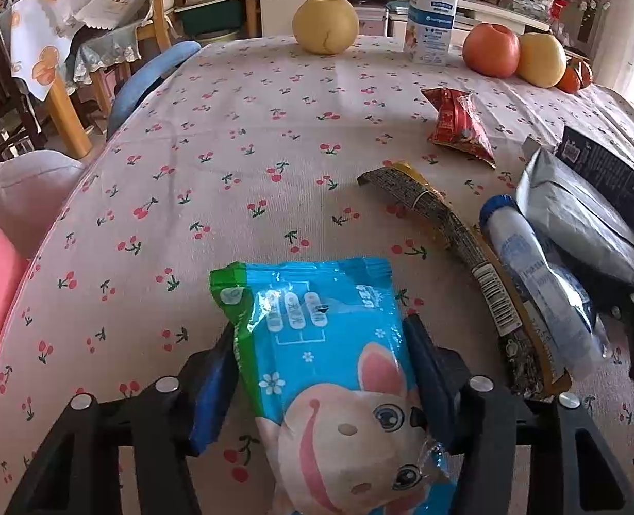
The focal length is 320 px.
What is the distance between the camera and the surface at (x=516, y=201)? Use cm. Around 12.6 centimeters
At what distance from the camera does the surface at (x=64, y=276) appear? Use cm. Around 14.4 centimeters
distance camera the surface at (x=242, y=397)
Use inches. Around 4.3 inches
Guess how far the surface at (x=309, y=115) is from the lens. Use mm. Around 227 millimeters
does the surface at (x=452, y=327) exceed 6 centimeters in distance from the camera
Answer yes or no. Yes
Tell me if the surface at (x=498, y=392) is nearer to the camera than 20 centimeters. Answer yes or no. Yes
